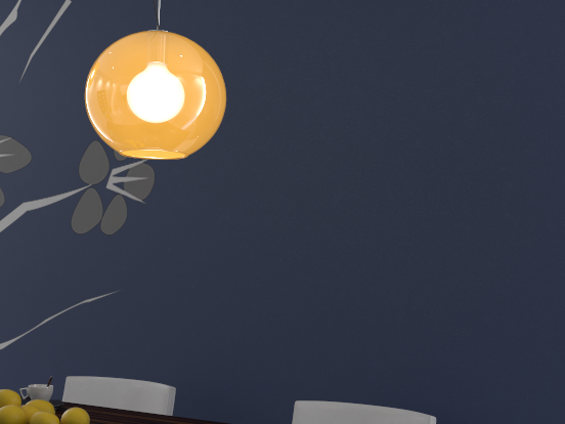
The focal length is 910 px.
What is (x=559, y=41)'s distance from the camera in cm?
337

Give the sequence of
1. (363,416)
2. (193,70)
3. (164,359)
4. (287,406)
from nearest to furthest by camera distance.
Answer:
1. (193,70)
2. (363,416)
3. (287,406)
4. (164,359)

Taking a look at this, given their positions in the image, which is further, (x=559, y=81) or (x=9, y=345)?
(x=9, y=345)

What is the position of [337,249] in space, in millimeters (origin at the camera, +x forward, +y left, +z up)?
(3693, -218, -152)

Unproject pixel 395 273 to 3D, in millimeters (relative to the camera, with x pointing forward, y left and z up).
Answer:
(3571, -435, -241)

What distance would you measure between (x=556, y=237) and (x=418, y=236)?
50 cm

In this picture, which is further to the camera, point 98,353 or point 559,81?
point 98,353

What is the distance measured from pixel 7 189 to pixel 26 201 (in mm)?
145

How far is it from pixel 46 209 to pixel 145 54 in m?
2.47

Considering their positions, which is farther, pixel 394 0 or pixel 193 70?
pixel 394 0

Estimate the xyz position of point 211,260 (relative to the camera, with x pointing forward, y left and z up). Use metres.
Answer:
(3.96, 0.31, -0.21)

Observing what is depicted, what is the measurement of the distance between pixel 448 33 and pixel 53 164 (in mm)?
2013

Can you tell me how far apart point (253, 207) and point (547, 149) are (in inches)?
47.4

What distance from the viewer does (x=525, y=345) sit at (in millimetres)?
3326

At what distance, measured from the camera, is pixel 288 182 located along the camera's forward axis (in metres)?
3.82

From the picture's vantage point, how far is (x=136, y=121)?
7.04 feet

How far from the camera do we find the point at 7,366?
447 centimetres

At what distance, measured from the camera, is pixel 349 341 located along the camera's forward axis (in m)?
3.63

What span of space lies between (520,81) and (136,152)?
1652 mm

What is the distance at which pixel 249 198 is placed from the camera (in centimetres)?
390

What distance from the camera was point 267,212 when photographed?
3.85 m

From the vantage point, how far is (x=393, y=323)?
3.56 metres

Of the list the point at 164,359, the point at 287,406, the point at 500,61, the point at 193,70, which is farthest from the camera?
the point at 164,359
